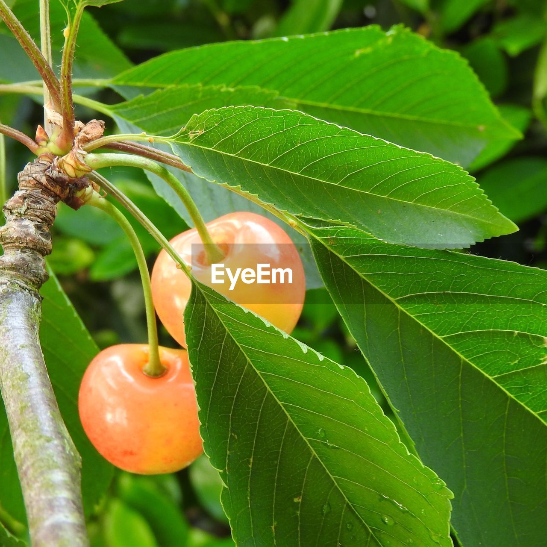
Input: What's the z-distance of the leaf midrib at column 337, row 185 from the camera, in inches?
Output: About 5.1 in.
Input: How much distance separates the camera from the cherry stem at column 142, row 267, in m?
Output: About 0.138 m.
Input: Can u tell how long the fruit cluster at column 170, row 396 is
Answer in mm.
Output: About 42 mm.
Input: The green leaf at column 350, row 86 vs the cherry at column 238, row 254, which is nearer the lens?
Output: The cherry.
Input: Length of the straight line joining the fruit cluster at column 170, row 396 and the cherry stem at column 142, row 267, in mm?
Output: About 19 mm.
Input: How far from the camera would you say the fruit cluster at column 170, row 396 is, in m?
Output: About 0.141 m.
